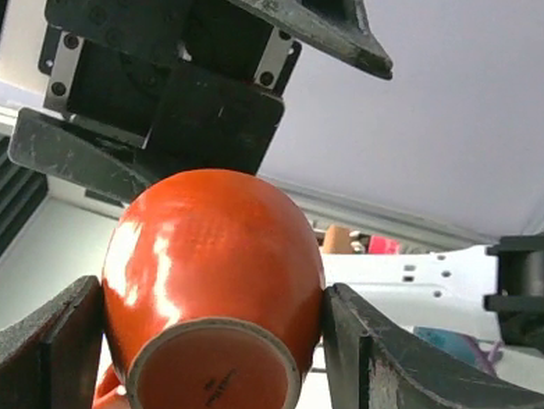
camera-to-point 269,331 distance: 11.7 centimeters
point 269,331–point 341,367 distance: 2.4 centimeters
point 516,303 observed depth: 40.8 centimeters
